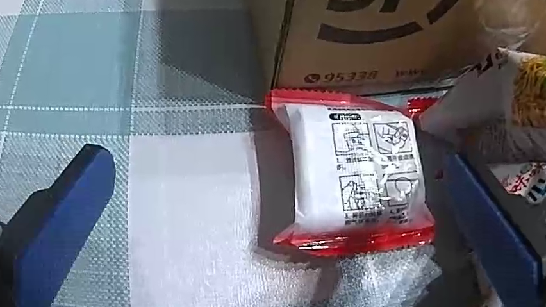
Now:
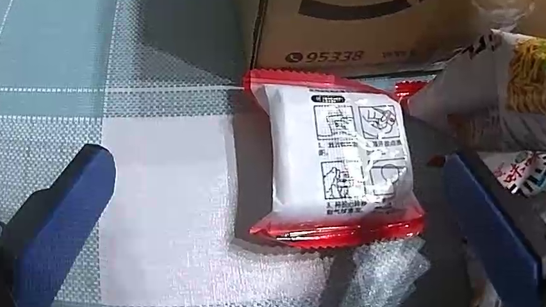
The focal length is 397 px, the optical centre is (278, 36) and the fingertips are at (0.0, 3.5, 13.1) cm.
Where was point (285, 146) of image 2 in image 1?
[305, 162]
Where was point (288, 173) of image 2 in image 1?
[308, 186]
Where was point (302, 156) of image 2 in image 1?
[321, 171]
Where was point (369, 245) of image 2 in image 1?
[383, 253]
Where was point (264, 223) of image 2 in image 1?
[287, 233]
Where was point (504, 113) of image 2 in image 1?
[509, 127]
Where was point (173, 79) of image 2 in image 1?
[197, 99]
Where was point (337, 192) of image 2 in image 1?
[354, 204]
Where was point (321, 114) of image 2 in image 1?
[338, 131]
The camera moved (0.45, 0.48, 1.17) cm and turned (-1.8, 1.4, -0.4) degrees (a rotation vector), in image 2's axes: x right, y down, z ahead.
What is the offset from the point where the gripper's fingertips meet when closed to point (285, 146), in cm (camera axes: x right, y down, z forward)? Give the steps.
Match in image 1: (305, 162)
Lens distortion: small
Corrected for the turn = (305, 162) rotated by (1.8, -1.4, 0.4) degrees = (294, 148)
Shift in x = 294 - 285 = 9 px, too small to triangulate
Depth: about 15.9 cm
Right of the camera: about 0.3 cm
Down from the camera: about 4.6 cm
From the fingertips = (right, down, depth) - fingertips = (0.3, 4.6, 15.9) - (0.0, 3.5, 13.1) = (0.3, 1.1, 2.8) cm
Would the fingertips close on that exact spot? no
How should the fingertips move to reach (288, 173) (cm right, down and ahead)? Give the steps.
Match in image 1: (308, 186)
Lens distortion: small
Corrected for the turn = (308, 186) rotated by (1.8, -1.4, 0.4) degrees = (297, 172)
Shift in x = 297 - 288 = 9 px, too small to triangulate
Depth: about 15.2 cm
Right of the camera: about 0.4 cm
Down from the camera: about 5.5 cm
From the fingertips = (right, down, depth) - fingertips = (0.4, 5.5, 15.2) - (0.0, 3.5, 13.1) = (0.4, 2.0, 2.1) cm
Would the fingertips close on that exact spot? no
